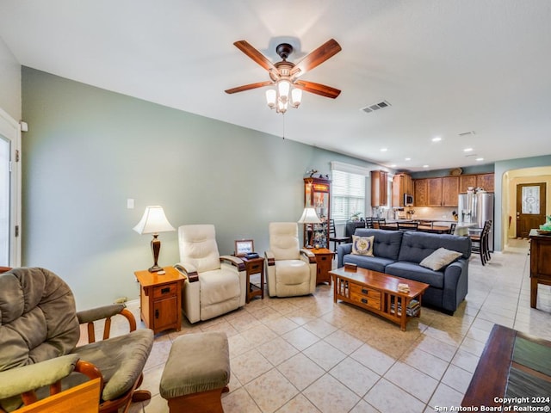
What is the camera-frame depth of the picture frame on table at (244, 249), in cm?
366.4
